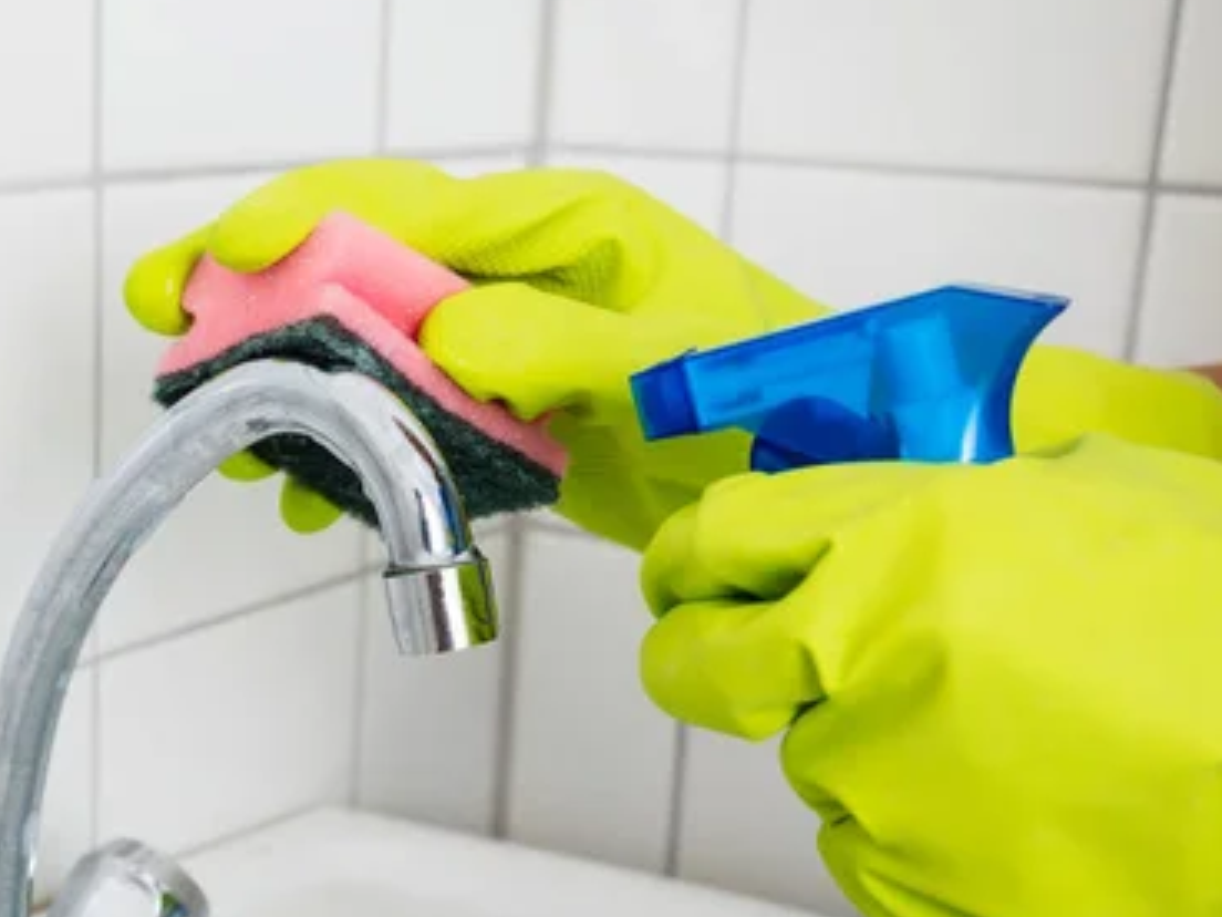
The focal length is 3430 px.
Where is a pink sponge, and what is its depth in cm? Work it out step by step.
Location: (373, 340)
Opposite edges: (200, 264), (559, 480)
Size in pixels = √((559 − 200)² + (480 − 264)²) = 419 px
Physical size ≈ 9.0 cm
Distance from the camera = focal length × physical size / size in pixels = 3430 × 9.0 / 419 = 73.7 cm
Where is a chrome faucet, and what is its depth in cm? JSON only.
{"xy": [121, 888], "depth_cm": 80.0}
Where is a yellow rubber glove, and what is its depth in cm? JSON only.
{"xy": [612, 320], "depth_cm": 72.7}
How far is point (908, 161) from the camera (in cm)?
95.2
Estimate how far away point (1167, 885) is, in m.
0.617
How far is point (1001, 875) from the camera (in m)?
0.619
